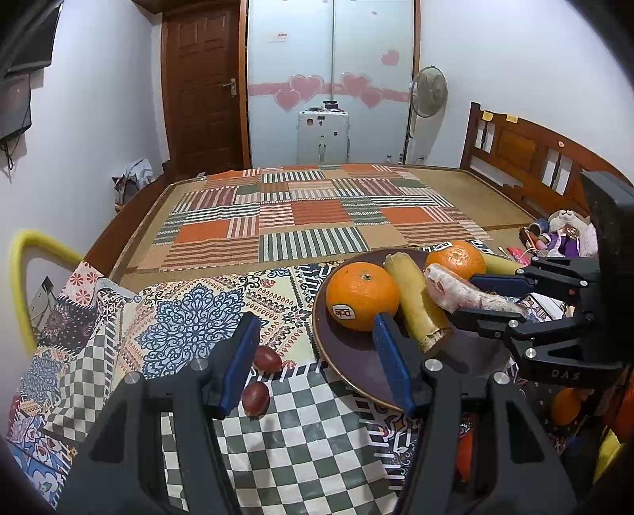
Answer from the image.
Q1. need distance the surface at x=452, y=126 to the surface at x=429, y=115
No need to be exact. Write numbers in words.
A1. Twenty centimetres.

Q2. depth of the surface at x=209, y=130
No need to be exact. Write numbers in words.
A2. Two hundred sixteen centimetres.

Q3. distance from camera to the surface at x=138, y=106? No need to be exact. Write numbers in words.
A3. One hundred forty-four centimetres.

Q4. Depth check: which is nearer the camera, the surface at x=281, y=172 or the surface at x=130, y=210?
A4. The surface at x=130, y=210.

Q5. Estimate the true distance between the surface at x=209, y=130 and the surface at x=138, y=106. No need to be exact. Write numbers in words.
A5. Eighty-seven centimetres.

Q6. The surface at x=429, y=115 and the surface at x=334, y=218: which of them is farther from the lens?
A6. The surface at x=429, y=115.

Q7. Estimate the distance from the camera to the surface at x=452, y=126. No need to be exact. Write numbers in words.
A7. One hundred forty-eight centimetres.

